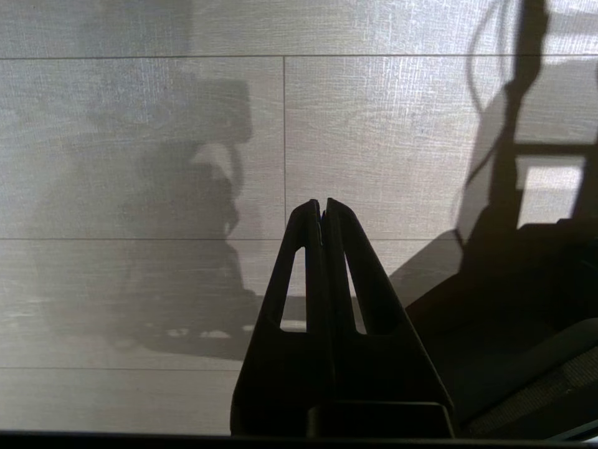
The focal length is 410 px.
### Taking 70 centimeters as the threshold, is the spot at pixel (353,22) beyond it from the camera? (Y/N)
N

### What depth would a depth sensor at the camera report for the spot at pixel (570,133)?
~41.4 centimeters

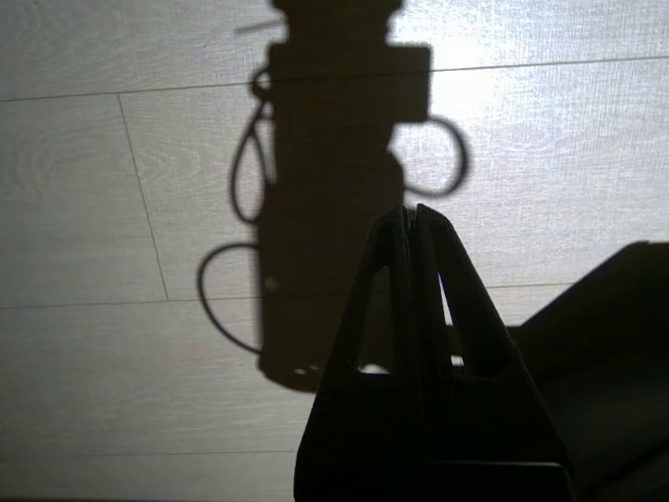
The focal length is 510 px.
### Taking 20 centimeters as the threshold, is the spot at pixel (3,37) beyond it from the camera? (Y/N)
Y

### What depth would a depth sensor at the camera report for the spot at pixel (82,485)?
~63.3 centimeters

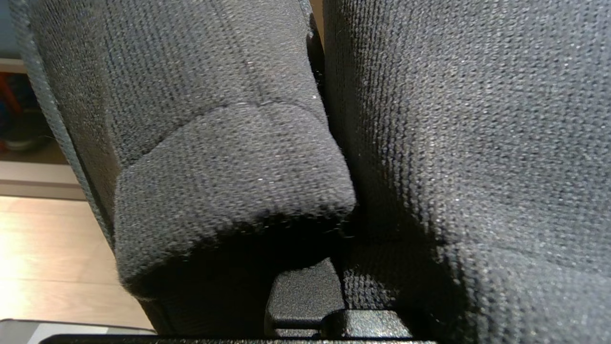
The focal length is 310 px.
### Taking 40 centimeters as the threshold, is the spot at pixel (101,247) beyond it from the camera? (Y/N)
Y

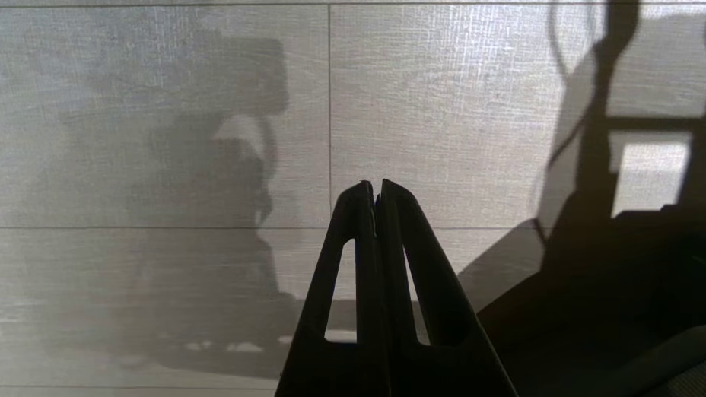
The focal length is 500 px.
### Taking 99 centimeters as the threshold, is the spot at pixel (94,262) beyond it from the camera? (Y/N)
N

